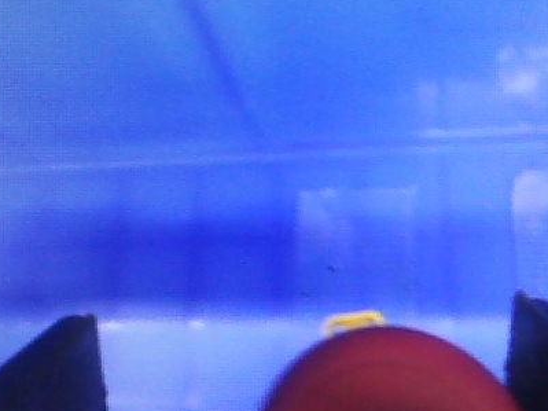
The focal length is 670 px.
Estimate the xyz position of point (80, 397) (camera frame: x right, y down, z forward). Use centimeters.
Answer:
(-3.0, 3.0, 10.9)

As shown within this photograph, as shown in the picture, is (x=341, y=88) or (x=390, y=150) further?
(x=390, y=150)

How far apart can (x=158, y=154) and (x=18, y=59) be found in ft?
0.15

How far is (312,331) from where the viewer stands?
6.60 inches

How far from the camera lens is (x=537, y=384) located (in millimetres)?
105

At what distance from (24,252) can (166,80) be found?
0.252 ft

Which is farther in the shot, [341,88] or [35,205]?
[35,205]

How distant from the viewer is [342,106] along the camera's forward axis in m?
0.14

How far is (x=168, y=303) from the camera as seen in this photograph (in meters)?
0.18

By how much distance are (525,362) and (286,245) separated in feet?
0.25

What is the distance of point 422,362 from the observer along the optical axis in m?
0.09

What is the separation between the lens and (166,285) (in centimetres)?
17.7

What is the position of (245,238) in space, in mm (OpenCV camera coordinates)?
(-8, 9, 177)

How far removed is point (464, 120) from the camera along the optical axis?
0.15 metres

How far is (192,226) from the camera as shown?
0.591 ft

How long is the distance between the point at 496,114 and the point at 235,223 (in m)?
0.07

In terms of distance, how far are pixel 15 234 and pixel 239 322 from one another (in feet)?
0.22

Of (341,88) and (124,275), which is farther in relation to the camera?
(124,275)

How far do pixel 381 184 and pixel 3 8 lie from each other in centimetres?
9.8

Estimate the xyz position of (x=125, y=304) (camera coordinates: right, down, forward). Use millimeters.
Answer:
(-38, 25, 177)

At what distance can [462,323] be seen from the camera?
162 mm

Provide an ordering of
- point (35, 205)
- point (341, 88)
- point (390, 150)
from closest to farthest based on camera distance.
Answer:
point (341, 88)
point (390, 150)
point (35, 205)

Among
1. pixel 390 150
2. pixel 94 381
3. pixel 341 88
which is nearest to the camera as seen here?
pixel 94 381
